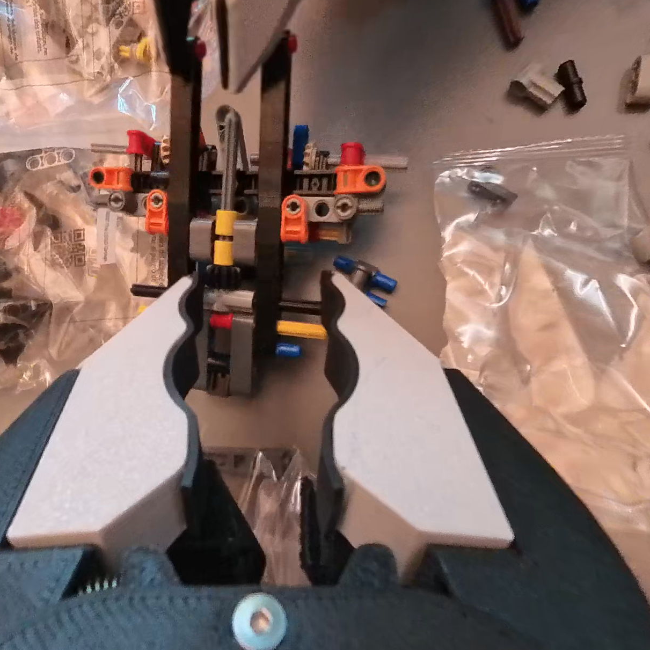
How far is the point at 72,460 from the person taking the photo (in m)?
0.07

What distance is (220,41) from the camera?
114 millimetres

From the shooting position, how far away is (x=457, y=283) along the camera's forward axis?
6.35 inches

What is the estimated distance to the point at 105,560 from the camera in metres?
0.06

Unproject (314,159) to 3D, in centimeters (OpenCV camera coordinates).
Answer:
(-0.5, -5.6, 14.6)

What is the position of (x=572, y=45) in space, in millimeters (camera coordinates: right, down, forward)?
(84, -98, 166)

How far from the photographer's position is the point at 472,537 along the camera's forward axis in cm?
6.6

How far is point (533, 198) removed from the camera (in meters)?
0.16

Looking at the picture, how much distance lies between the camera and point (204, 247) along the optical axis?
5.64 inches

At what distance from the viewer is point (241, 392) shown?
15.3 centimetres

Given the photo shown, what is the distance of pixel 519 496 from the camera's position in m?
0.07

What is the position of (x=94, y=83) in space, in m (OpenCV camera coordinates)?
(-0.104, -0.108, 0.179)
